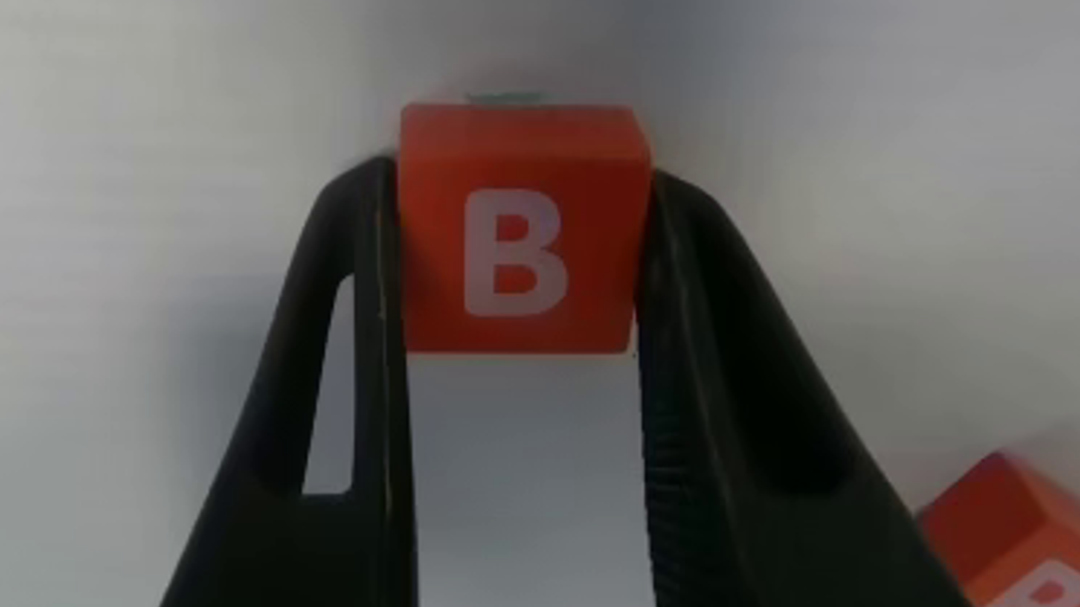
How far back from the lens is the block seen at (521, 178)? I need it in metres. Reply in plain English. The block seen at (521, 178) sits 0.110 metres from the camera.
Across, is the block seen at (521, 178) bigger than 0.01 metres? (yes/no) Yes.
